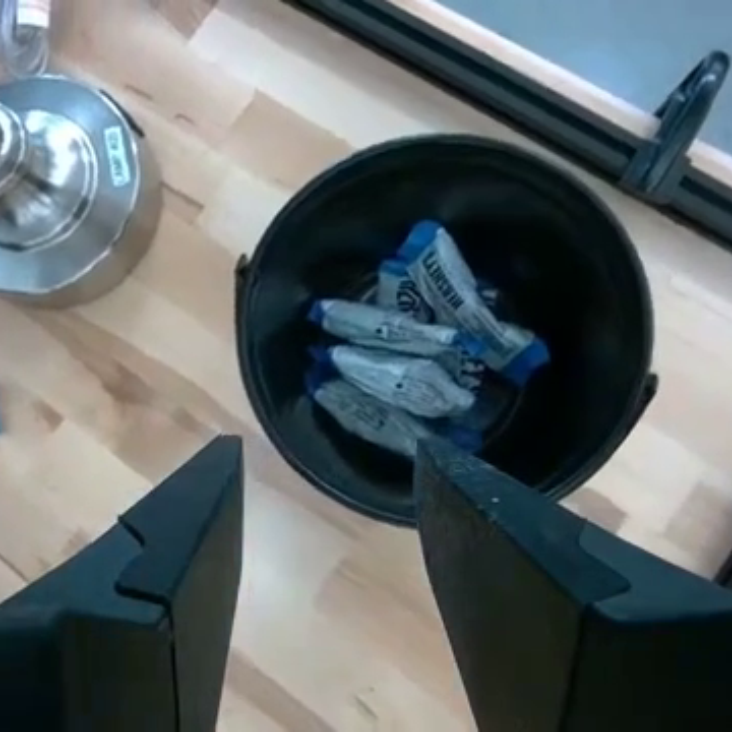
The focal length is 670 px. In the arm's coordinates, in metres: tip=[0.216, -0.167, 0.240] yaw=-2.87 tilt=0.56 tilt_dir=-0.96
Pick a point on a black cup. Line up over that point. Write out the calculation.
Black cup: pixel (287, 242)
Where the gripper would land: (398, 472)
Error right in the picture ~ -0.039 m
Error up in the picture ~ 0.091 m
Picture right, in the arm's axes = (cos(yaw), sin(yaw)) = (cos(-2.87), sin(-2.87)) = (-0.963, -0.268)
Picture up, in the arm's axes = (-sin(yaw), cos(yaw)) = (0.268, -0.963)
Move = error right * picture right + error up * picture up = -0.039 * (-0.963, -0.268) + 0.091 * (0.268, -0.963) = (0.062, -0.077) m
Target = tip + move = (0.216, -0.167) + (0.062, -0.077) = (0.278, -0.244) m
Distance to move = sqrt(0.062**2 + (-0.077)**2) = 0.099 m
Lined up before the move (within 0.02 m)? 0.099 >= 0.02, so no
